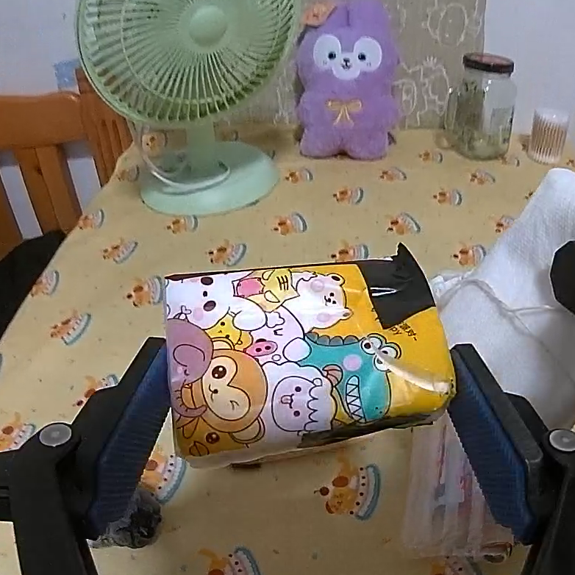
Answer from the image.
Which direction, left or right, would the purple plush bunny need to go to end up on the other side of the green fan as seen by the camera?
Left.
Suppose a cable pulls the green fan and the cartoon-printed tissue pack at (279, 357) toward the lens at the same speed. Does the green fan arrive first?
No.
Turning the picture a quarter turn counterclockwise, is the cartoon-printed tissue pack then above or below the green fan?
Above.
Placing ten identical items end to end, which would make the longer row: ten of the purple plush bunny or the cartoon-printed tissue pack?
The purple plush bunny.
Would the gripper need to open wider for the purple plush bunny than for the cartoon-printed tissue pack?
Yes.
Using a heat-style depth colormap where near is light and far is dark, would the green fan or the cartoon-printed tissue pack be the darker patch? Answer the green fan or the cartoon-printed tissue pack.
The green fan.
